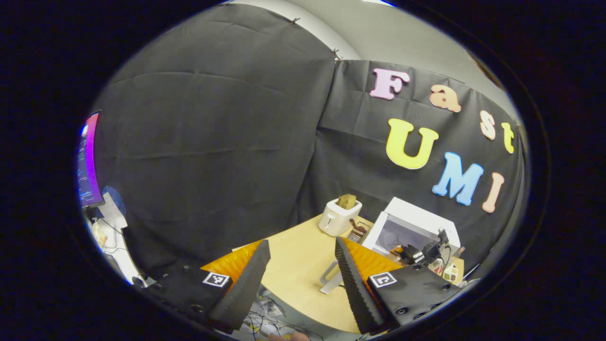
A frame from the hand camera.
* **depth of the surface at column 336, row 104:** 107.2cm
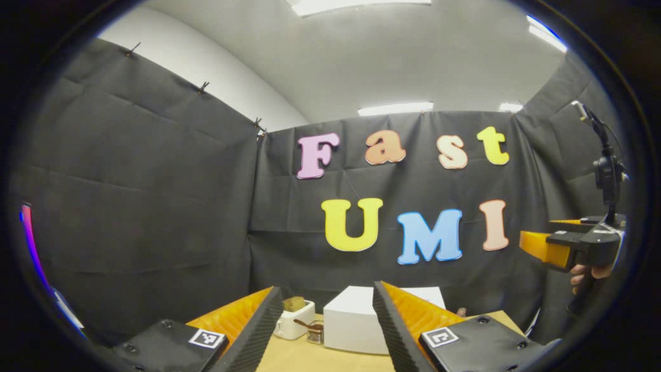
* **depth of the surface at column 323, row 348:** 60.7cm
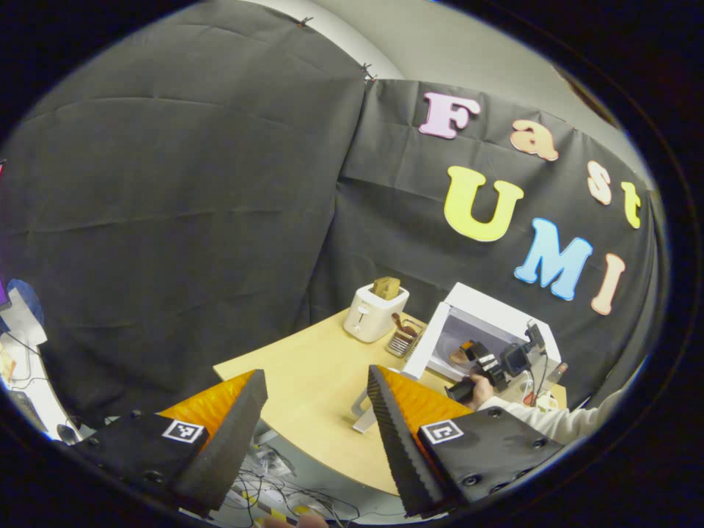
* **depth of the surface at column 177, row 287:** 64.9cm
